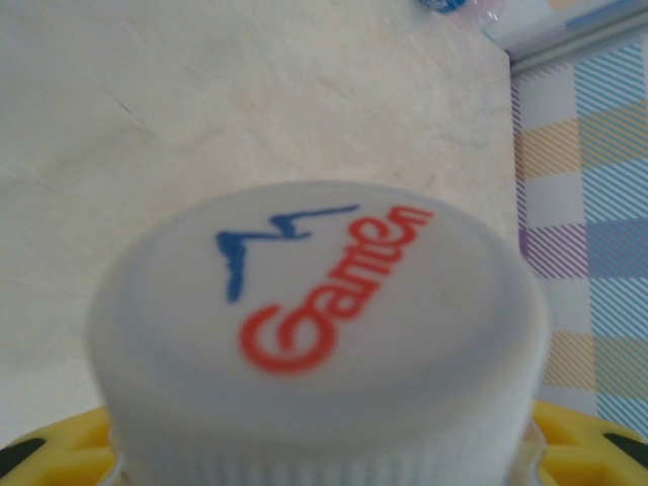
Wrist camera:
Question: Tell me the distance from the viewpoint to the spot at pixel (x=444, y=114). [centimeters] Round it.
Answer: I'd say 51 cm.

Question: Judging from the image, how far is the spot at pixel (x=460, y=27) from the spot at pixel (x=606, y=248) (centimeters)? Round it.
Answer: Just about 40 cm.

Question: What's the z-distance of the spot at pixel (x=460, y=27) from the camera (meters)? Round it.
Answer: The spot at pixel (x=460, y=27) sits about 0.55 m away.

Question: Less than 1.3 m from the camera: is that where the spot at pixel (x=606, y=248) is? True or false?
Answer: True

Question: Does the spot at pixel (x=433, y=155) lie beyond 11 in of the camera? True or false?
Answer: True

